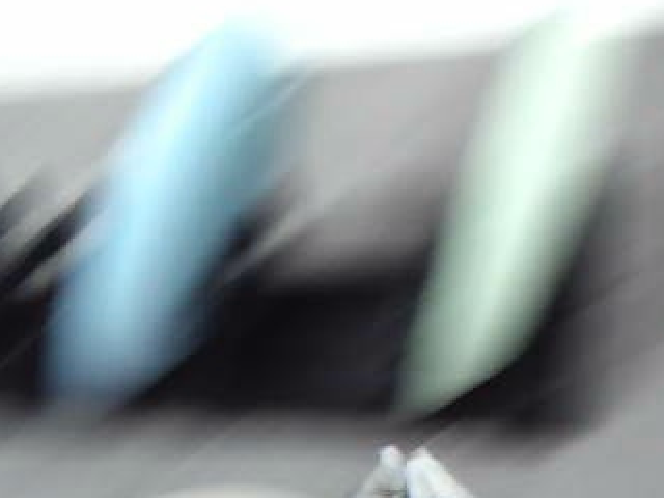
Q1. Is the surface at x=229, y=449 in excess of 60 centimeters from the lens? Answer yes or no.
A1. no

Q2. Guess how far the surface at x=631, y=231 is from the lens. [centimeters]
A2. 53 centimeters

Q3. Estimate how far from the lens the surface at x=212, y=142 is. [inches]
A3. 15 inches

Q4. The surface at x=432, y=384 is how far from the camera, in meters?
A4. 0.39 meters

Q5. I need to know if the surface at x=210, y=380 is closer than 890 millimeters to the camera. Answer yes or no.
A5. yes

